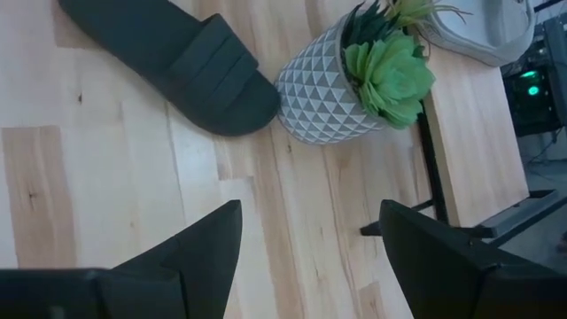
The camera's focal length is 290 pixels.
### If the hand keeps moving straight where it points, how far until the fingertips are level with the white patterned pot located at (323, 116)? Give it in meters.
0.221 m

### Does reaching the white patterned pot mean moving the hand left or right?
right

